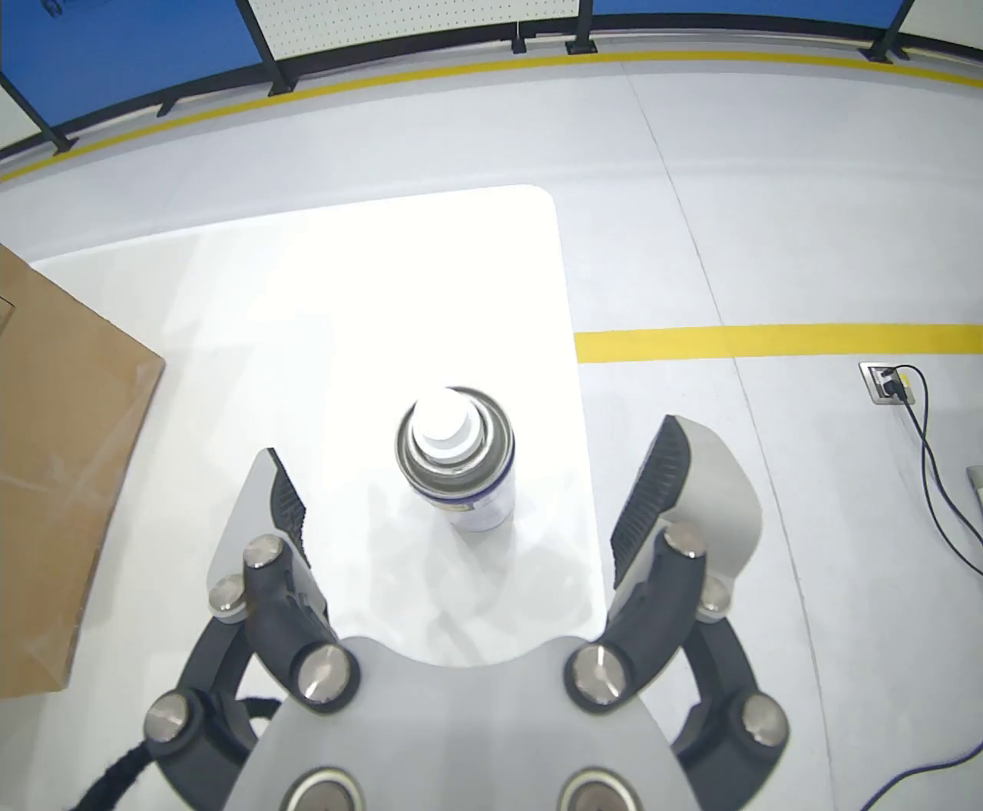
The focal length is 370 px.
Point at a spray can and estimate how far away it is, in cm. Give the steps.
Pixel: (455, 440)
Endpoints: (397, 459), (514, 459)
Span in the image = 514 - 397 = 117 px
Physical span ≈ 4.1 cm
Depth = focal length · physical span / span in the image = 370 · 4.1 / 117 = 13.0 cm
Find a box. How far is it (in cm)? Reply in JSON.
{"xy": [77, 384], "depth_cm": 22.7}
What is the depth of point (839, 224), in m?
1.066
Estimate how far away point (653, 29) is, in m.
1.535
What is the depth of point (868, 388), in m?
0.846
